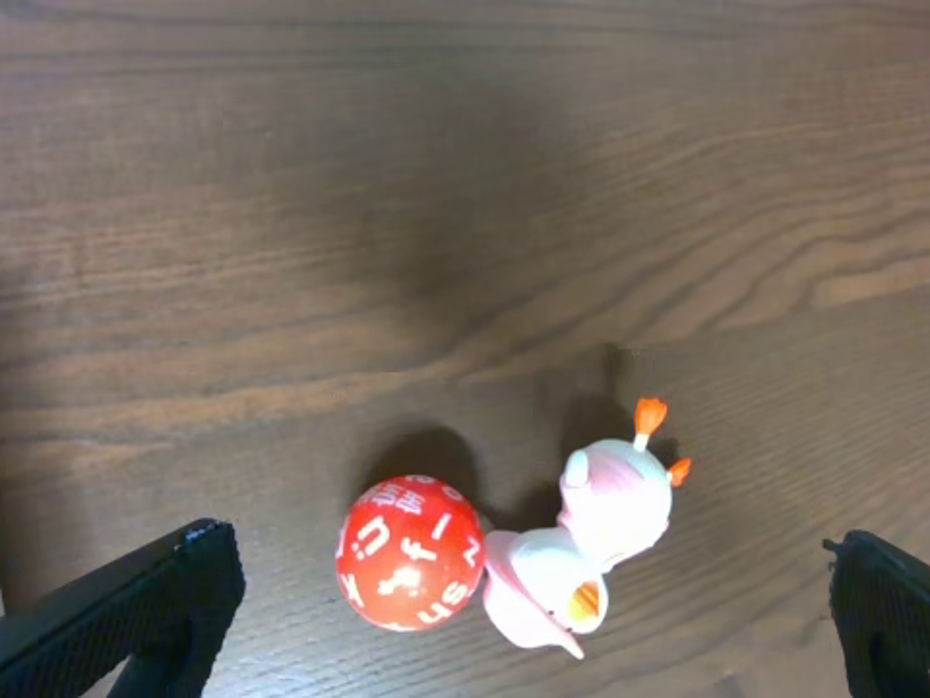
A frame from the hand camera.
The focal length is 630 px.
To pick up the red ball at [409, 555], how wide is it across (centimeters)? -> About 6.0 cm.
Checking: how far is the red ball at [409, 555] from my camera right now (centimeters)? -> Estimated at 24.6 cm.
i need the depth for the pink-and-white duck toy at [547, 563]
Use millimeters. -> It's roughly 276 mm from the lens.
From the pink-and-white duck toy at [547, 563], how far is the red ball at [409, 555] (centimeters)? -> They're about 6.4 cm apart.
